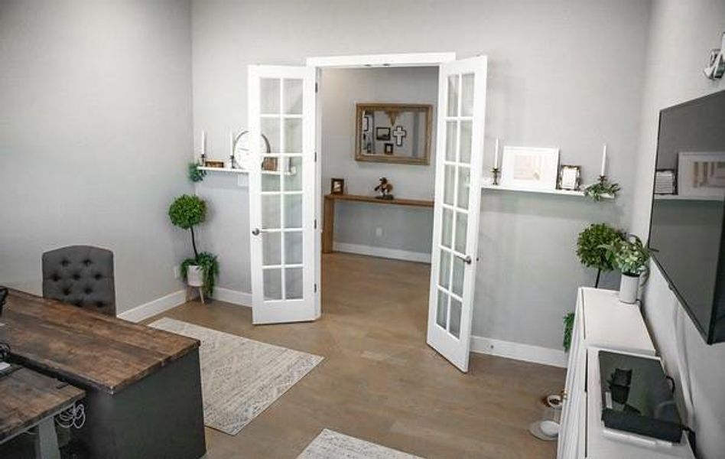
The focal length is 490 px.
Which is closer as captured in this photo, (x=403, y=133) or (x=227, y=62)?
(x=227, y=62)

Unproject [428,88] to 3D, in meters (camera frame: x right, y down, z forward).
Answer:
(0.89, -1.91, 6.62)

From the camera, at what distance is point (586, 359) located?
2.02m

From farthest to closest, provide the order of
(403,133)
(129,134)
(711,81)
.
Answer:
(403,133)
(129,134)
(711,81)

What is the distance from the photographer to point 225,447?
2.79 meters

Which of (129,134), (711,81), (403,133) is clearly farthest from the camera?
(403,133)

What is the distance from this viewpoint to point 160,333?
101 inches

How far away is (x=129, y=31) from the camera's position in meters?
4.20

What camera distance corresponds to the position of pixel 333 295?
17.9 ft

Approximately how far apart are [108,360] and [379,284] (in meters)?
3.94

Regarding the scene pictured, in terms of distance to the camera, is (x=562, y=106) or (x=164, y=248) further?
(x=164, y=248)

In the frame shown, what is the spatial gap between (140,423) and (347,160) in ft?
17.7

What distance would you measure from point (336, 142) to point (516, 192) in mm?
3928

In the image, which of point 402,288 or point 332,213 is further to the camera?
point 332,213

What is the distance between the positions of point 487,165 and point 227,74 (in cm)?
266

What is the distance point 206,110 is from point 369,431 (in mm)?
3467

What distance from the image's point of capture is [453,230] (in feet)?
12.9

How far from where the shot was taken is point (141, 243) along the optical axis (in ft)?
14.8

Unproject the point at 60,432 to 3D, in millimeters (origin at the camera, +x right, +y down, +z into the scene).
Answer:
(-1489, 999, 2412)

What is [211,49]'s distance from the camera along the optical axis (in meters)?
4.78

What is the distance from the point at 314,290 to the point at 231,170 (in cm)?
140

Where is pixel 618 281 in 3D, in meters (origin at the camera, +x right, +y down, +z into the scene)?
(1.90, 0.39, 3.64)

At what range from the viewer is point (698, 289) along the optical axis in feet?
4.19
